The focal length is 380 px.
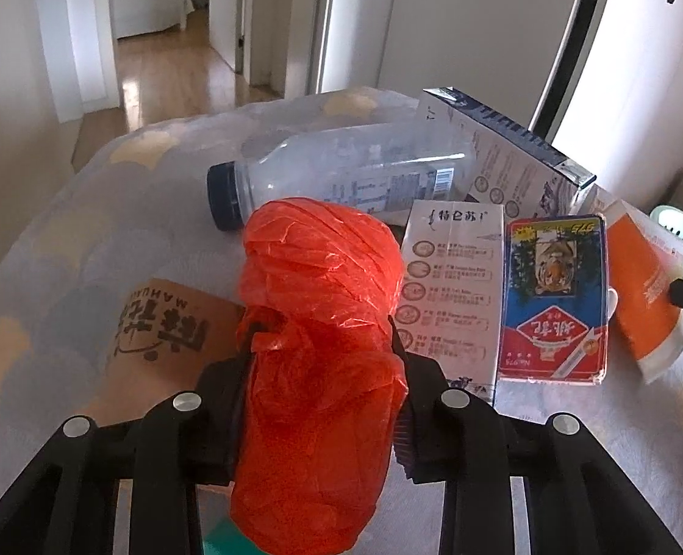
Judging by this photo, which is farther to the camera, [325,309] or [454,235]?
[454,235]

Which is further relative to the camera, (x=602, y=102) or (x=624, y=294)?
(x=602, y=102)

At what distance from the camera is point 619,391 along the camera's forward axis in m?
0.192

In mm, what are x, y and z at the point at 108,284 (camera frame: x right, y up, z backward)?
(-131, -7, -184)

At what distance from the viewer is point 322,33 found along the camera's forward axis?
2.803ft

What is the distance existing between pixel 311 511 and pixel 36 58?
1.072m

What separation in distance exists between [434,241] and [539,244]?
0.063 m

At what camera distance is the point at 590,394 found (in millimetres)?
188

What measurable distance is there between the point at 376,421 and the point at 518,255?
0.516ft

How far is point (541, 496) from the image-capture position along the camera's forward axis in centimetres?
5.8

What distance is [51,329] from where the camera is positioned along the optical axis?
159 mm

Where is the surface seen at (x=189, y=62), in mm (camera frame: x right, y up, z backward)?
(-1100, 1541, -2242)

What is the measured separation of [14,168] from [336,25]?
0.871m

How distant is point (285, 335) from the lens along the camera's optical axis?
9.2cm

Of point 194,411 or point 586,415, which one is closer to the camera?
point 194,411

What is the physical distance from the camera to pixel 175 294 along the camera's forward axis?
138 mm

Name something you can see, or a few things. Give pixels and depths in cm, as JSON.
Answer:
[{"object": "cloth-covered table", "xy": [80, 224], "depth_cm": 20.5}, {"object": "dark cap", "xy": [222, 196], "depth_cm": 20.2}, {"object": "white printed carton", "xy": [452, 297], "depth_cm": 16.9}, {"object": "blue-and-red card box", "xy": [555, 300], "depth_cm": 17.6}, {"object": "crumpled red plastic bag", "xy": [318, 371], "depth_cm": 8.7}]

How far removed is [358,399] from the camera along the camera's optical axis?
0.080 meters
